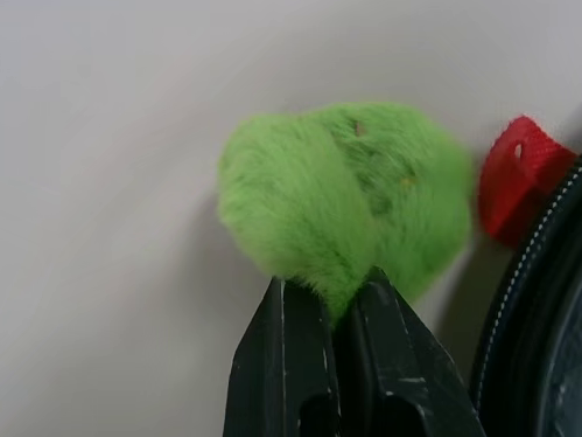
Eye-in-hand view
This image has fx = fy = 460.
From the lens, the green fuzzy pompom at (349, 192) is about 8.4 cm away.
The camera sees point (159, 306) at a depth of 13.0 cm.
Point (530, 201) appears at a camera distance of 10.9 cm.
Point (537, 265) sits 9.8 cm from the camera.
